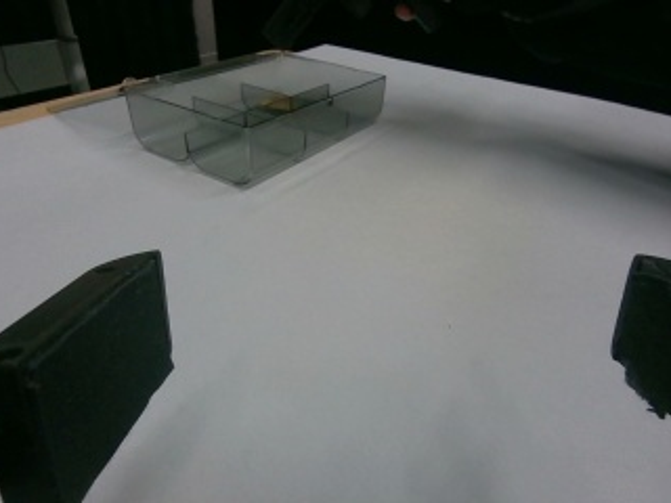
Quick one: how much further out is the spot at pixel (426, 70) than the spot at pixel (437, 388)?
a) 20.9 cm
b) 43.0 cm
b
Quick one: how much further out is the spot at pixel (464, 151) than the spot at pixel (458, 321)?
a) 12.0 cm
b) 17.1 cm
b
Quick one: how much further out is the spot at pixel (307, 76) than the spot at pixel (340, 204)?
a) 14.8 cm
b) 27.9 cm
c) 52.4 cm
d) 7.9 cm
a
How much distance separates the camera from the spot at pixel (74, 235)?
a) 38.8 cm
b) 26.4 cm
b
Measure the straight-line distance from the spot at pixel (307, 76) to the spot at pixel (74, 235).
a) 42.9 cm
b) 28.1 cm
b
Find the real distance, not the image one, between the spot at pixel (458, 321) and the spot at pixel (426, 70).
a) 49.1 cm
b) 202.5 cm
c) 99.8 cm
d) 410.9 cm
a
